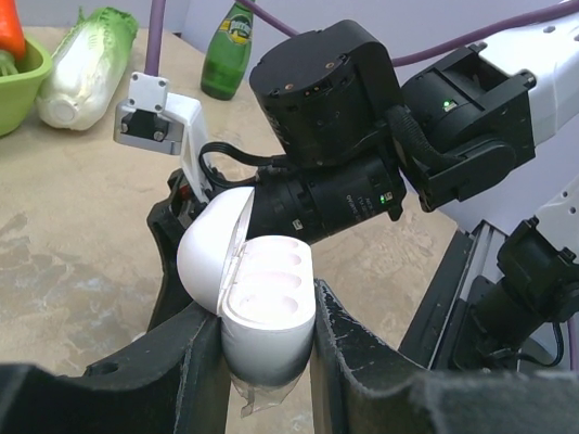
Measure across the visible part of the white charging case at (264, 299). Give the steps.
Physical span ≈ 5.6 cm
Edges: (210, 202), (304, 369)
Apparent span = sqrt((304 - 210)^2 + (369 - 202)^2) = 192 px
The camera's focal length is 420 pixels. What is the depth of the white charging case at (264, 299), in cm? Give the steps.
Distance = focal length * physical span / apparent span = 420 * 5.6 / 192 = 12.2 cm
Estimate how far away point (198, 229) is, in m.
0.119
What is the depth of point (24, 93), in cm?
40.4
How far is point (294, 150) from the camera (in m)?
0.232
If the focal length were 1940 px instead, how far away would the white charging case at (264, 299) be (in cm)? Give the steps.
Distance = focal length * physical span / apparent span = 1940 * 5.6 / 192 = 56.6 cm
